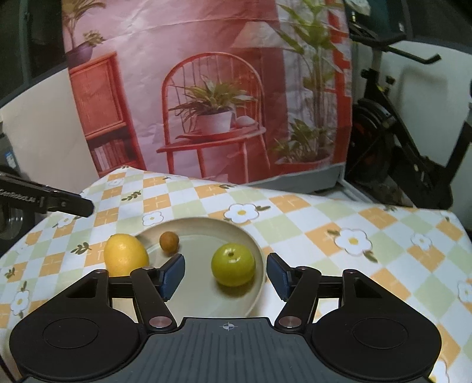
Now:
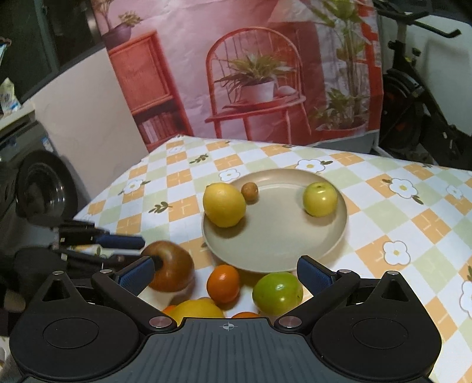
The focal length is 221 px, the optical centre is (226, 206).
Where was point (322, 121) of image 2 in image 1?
[283, 154]
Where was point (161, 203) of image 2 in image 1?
[83, 244]
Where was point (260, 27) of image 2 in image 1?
[222, 52]
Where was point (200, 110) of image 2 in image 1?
[152, 139]
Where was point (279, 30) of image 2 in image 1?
[242, 56]
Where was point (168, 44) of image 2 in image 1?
[126, 67]
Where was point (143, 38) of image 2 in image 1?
[102, 60]
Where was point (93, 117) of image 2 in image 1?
[55, 136]
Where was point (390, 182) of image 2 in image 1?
[337, 234]
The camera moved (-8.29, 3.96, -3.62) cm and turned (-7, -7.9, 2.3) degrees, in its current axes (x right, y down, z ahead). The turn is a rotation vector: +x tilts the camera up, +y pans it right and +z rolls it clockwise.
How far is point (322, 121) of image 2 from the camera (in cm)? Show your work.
Same point in image 1: (283, 154)
Lens distortion: too large to triangulate
Estimated depth ≈ 93.6 cm
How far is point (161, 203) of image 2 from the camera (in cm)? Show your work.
Same point in image 1: (83, 244)
Lens distortion: too large to triangulate
Estimated depth ≈ 40.5 cm
